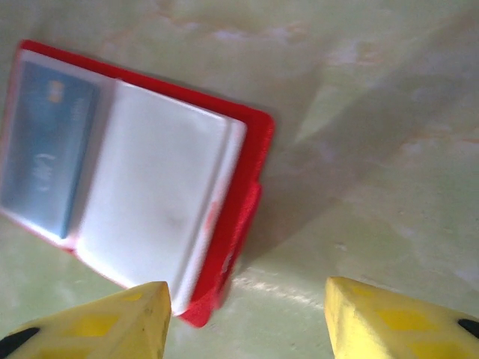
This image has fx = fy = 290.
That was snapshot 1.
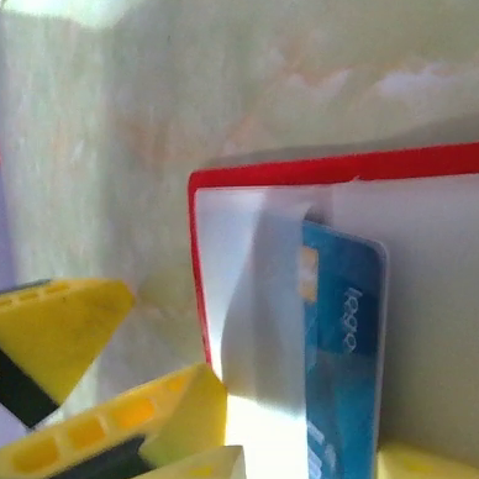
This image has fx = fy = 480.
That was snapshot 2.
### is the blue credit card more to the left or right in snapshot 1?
left

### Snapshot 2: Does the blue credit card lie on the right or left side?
right

